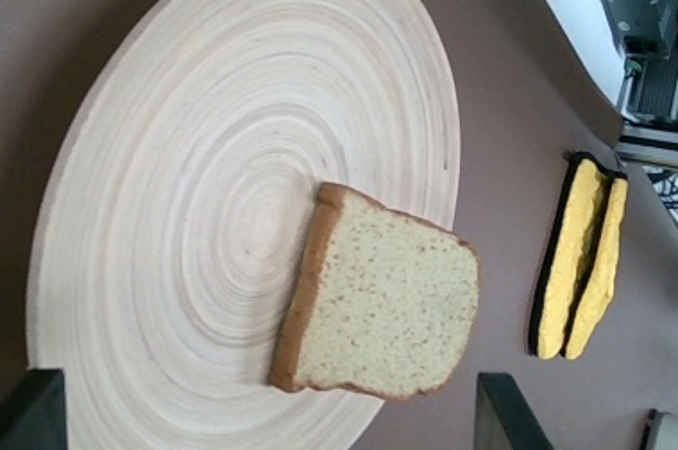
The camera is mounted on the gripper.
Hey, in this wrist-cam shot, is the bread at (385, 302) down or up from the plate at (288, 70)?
Down

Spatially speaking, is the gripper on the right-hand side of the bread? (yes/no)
No

